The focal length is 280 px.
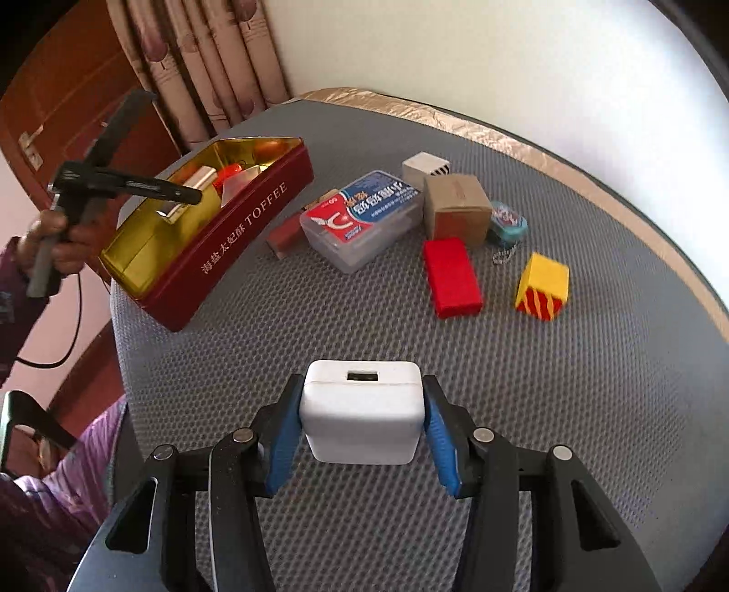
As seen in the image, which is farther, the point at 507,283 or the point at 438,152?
the point at 438,152

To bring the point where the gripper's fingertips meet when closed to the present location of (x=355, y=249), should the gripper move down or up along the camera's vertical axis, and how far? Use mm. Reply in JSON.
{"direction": "up", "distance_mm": 84}

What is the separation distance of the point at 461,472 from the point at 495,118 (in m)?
0.49

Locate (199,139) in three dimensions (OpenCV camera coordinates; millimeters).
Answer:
(-548, -561, 685)

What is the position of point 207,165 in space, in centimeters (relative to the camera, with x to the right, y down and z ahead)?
(-23.1, -21.0, 32.4)

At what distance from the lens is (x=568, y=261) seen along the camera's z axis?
210mm

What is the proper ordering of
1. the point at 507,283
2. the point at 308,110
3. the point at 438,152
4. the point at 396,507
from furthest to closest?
the point at 308,110, the point at 438,152, the point at 507,283, the point at 396,507

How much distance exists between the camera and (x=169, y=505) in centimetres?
4.3

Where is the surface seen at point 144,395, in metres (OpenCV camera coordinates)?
(-0.219, 0.087, 0.204)

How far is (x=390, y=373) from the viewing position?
112 millimetres

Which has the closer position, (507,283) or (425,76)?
(507,283)

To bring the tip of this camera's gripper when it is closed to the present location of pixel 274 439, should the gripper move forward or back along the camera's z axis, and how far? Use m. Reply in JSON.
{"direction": "back", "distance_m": 0.055}

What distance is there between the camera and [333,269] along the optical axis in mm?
247

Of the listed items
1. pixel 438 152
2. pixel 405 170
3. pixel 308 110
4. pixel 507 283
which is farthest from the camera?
pixel 308 110

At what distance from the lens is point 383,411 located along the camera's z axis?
0.324 ft

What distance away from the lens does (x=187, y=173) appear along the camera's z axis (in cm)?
30.4

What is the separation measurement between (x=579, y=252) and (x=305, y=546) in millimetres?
333

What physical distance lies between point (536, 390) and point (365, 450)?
12.8 centimetres

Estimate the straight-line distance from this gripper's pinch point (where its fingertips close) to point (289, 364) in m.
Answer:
0.09

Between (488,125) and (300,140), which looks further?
(488,125)

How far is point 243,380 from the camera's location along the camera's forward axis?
20.0 centimetres

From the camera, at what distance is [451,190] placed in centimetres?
21.0

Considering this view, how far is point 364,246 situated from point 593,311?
207 mm

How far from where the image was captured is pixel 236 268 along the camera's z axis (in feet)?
0.88

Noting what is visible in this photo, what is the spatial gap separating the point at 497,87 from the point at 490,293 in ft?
1.16

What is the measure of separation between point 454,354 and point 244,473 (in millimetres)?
157

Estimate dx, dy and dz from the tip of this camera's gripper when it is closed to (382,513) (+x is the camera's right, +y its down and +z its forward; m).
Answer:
(0.009, 0.089, 0.009)
